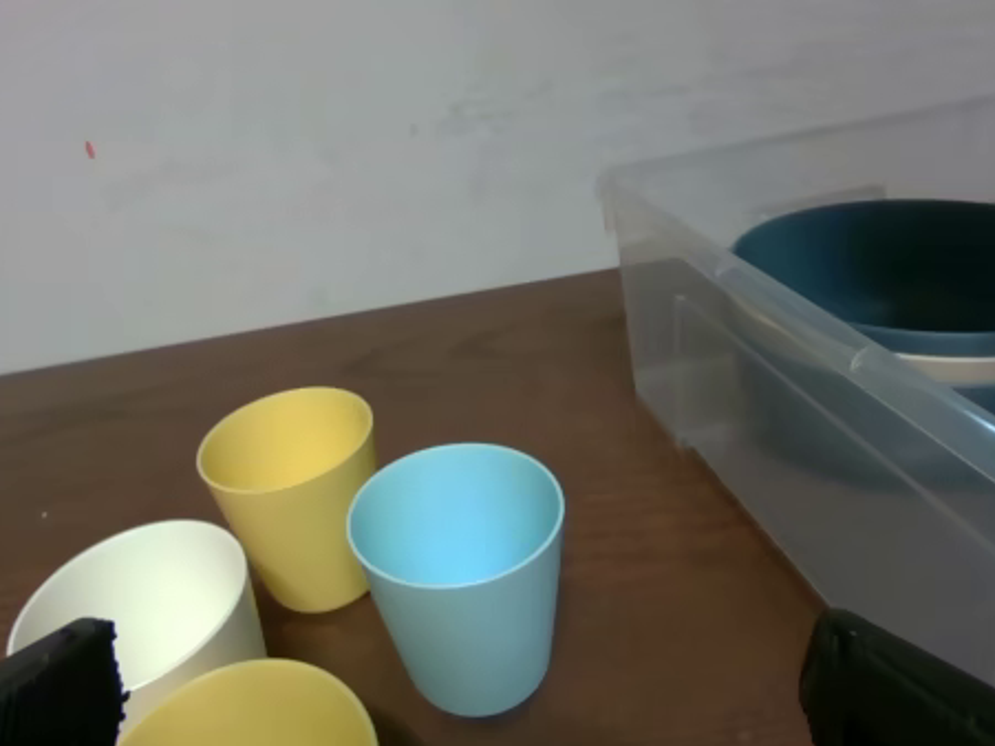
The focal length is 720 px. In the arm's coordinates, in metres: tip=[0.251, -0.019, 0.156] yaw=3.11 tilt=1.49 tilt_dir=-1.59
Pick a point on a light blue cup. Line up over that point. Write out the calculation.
Light blue cup: pixel (459, 561)
Where the gripper would land: below the image
Error right in the image ≈ -0.011 m
Error up in the image ≈ 0.161 m
Image right, in the arm's axes = (cos(yaw), sin(yaw)) = (cos(3.11), sin(3.11)) = (-1.000, 0.032)
Image up, in the arm's axes = (-sin(yaw), cos(yaw)) = (-0.032, -1.000)
Move = error right * image right + error up * image up = -0.011 * (-1.000, 0.032) + 0.161 * (-0.032, -1.000) = (0.006, -0.161) m
Target = tip + move = (0.251, -0.019) + (0.006, -0.161) = (0.257, -0.180) m
Distance to move = sqrt(0.006^2 + (-0.161)^2) = 0.161 m
Lined up to begin with (within 0.02 m)? 0.161 >= 0.02, so no
